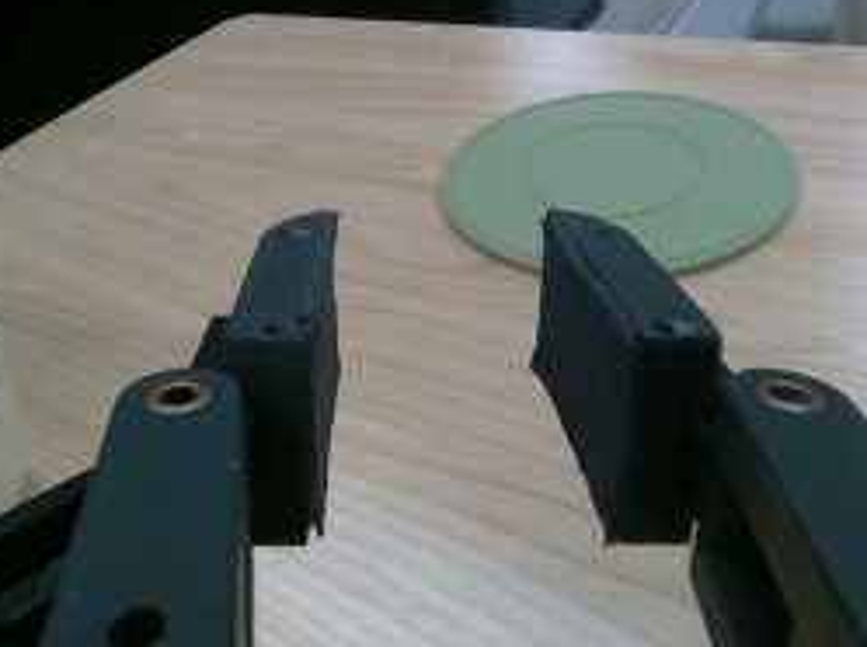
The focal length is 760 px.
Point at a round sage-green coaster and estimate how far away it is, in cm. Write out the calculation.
Location: (652, 161)
Opposite edges: (443, 180), (795, 180)
Span in pixels = 795 − 443 = 352 px
Physical span ≈ 15.5 cm
Depth = focal length × physical span / span in pixels = 760 × 15.5 / 352 = 33.5 cm
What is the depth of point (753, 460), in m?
0.062
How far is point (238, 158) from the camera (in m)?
0.444
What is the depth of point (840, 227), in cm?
29.7
